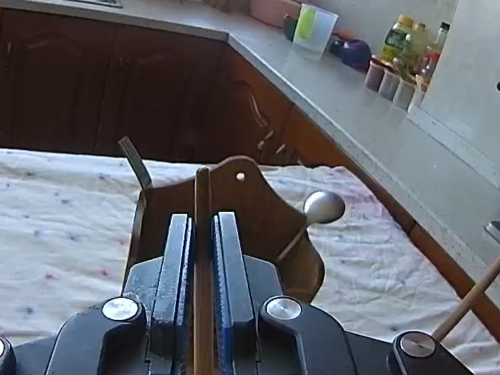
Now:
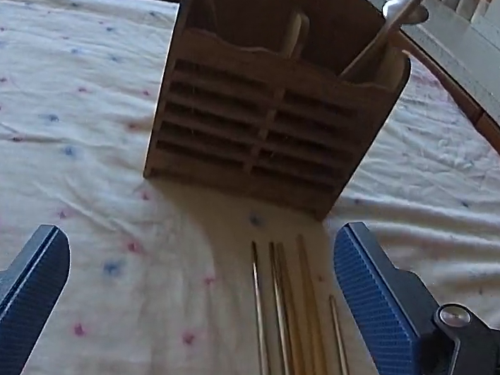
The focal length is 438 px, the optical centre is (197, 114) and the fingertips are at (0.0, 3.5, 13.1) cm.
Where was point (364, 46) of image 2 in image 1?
[289, 243]
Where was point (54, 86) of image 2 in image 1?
[25, 275]
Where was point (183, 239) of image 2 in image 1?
out of view
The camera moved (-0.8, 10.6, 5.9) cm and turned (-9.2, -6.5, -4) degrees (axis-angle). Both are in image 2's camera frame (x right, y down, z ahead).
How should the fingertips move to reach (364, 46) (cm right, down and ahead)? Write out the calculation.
Match in image 1: (289, 243)
Lens distortion: too large to triangulate
Depth ~ 29.4 cm
Right of the camera ~ 12.0 cm
Down from the camera ~ -4.9 cm
Offset = (right, down, depth) - fingertips = (12.0, -4.9, 29.4) - (0.0, 3.5, 13.1) = (12.0, -8.4, 16.3) cm
Would closing now pinch that exact spot? no
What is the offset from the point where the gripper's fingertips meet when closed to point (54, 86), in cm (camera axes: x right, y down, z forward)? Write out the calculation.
Match in image 1: (25, 275)
Lens distortion: too large to triangulate
Depth ~ 36.0 cm
Right of the camera ~ -12.2 cm
Down from the camera ~ -2.4 cm
Offset = (right, down, depth) - fingertips = (-12.2, -2.4, 36.0) - (0.0, 3.5, 13.1) = (-12.2, -5.9, 22.9) cm
Would closing now pinch that exact spot? no
